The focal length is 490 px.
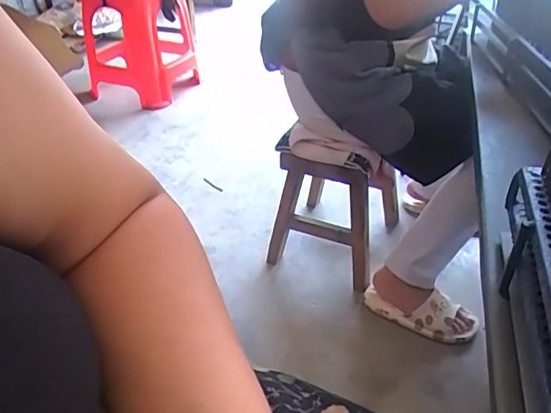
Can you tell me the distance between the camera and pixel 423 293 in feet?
3.41

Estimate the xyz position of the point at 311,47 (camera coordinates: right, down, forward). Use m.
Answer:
(0.062, -0.275, 0.854)

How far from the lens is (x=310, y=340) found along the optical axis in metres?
1.07

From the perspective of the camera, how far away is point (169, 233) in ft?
1.07

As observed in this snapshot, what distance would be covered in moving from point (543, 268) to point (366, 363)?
0.69m

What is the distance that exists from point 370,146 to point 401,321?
0.38m

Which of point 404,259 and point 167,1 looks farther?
point 167,1

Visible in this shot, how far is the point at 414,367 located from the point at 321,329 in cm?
20.5

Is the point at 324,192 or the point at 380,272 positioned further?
the point at 324,192

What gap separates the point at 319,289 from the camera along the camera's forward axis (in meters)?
1.16

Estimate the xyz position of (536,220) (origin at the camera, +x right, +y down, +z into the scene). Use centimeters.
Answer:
(20.5, 1.1, 38.8)

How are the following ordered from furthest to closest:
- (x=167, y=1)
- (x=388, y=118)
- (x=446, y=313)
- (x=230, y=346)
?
(x=167, y=1) > (x=446, y=313) > (x=388, y=118) > (x=230, y=346)

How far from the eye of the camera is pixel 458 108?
32.90 inches

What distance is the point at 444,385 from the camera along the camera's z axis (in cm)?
91.6

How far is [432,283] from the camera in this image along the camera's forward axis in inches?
40.72

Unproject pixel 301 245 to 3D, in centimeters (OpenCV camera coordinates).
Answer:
(6.6, 10.1, 127.2)

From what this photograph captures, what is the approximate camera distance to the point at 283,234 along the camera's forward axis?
46.03 inches

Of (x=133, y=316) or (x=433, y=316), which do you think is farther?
(x=433, y=316)

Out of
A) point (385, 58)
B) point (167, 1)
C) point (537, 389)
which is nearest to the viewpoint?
point (537, 389)

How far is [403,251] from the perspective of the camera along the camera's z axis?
3.445 feet

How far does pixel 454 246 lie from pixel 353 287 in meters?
0.25

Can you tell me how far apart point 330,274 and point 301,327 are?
15.1 cm

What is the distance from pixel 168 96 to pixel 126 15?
1.089 feet
